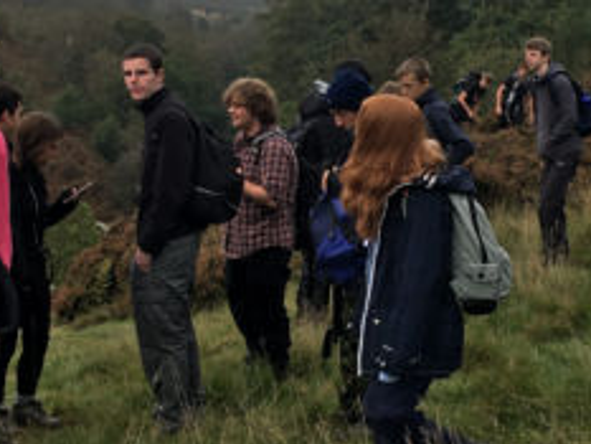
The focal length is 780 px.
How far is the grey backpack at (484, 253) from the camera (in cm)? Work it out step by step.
Endpoints: (470, 194), (471, 314)
Actual span: about 38.6 cm
Span in pixels = sqrt((471 - 470)^2 + (314 - 194)^2) = 120 px
Distance from the camera = focal length * actual span / span in pixels = 780 * 38.6 / 120 = 250.9 cm
